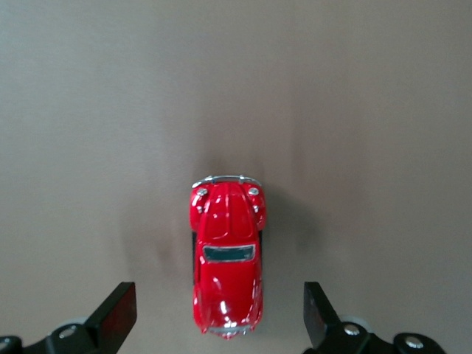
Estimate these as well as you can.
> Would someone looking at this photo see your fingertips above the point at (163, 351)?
Yes.
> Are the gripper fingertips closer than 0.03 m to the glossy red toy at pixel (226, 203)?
No.
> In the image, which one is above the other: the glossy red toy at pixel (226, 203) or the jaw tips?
The glossy red toy at pixel (226, 203).
